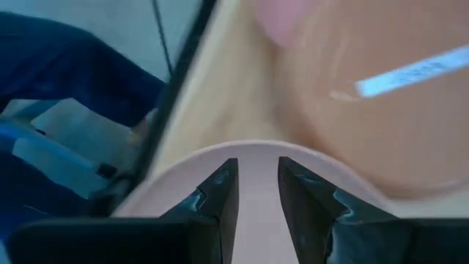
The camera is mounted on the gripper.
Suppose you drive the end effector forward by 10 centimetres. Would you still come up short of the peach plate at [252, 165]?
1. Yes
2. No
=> 2. No
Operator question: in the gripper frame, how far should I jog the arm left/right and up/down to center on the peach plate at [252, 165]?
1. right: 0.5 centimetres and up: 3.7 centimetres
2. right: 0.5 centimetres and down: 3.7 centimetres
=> 2. right: 0.5 centimetres and down: 3.7 centimetres
